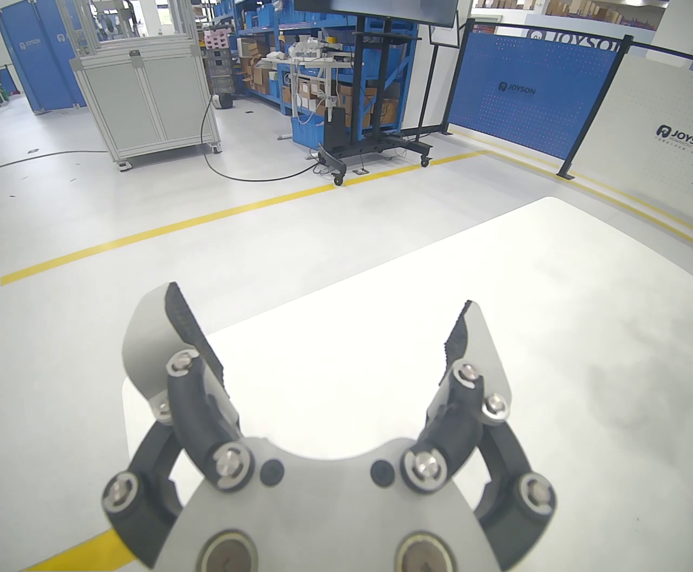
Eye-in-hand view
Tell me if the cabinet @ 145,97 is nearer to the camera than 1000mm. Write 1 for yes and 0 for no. 0
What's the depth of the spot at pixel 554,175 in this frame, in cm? 248.7
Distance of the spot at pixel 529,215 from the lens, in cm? 59.2
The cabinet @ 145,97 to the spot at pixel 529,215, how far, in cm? 282.1
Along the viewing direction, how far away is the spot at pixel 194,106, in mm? 2244
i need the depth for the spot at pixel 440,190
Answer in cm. 209.1
